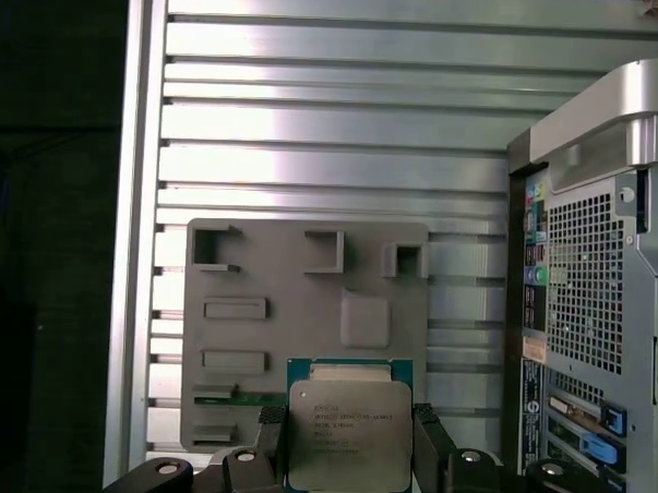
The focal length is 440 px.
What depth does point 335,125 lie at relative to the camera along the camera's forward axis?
406mm

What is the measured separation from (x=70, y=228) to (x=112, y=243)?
0.439ft

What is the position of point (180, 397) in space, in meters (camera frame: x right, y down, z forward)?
(-0.134, 0.136, 0.385)

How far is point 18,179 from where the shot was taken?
124.3 cm

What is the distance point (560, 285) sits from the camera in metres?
0.324

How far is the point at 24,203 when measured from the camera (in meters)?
1.239

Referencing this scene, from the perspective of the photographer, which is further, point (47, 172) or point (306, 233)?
point (47, 172)

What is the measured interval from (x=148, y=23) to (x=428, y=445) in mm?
441

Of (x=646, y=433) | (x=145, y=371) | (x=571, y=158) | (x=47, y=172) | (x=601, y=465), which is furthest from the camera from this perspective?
(x=47, y=172)

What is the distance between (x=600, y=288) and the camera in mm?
277

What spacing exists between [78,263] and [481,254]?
3.936ft

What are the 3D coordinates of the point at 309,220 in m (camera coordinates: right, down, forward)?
(-0.018, -0.023, 0.394)

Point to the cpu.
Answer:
[351, 432]

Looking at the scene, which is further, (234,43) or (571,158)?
(234,43)

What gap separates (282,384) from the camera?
1.263 feet

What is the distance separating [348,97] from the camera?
0.407 metres

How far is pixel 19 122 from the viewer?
4.111 feet

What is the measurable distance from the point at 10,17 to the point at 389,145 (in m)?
1.444
